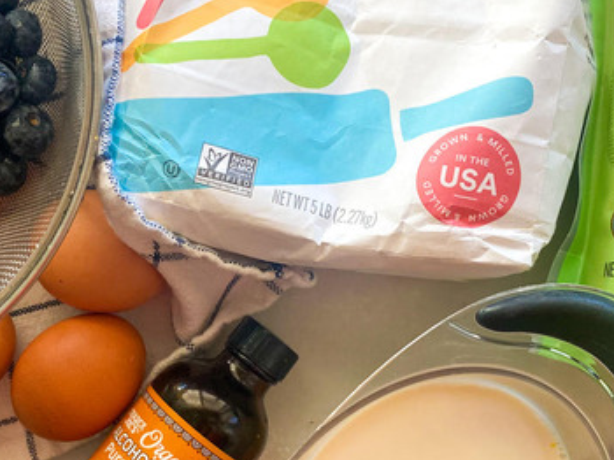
> How wide is the brown egg at (x=78, y=376) from the gripper's point of view?
4.1 cm
